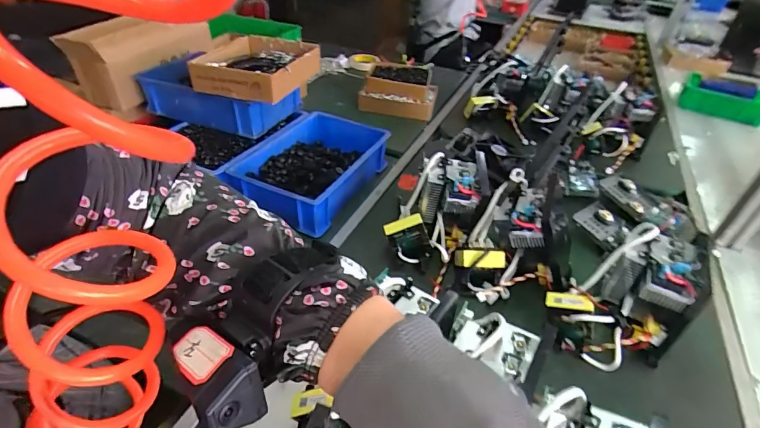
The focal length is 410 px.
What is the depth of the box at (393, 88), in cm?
118.8
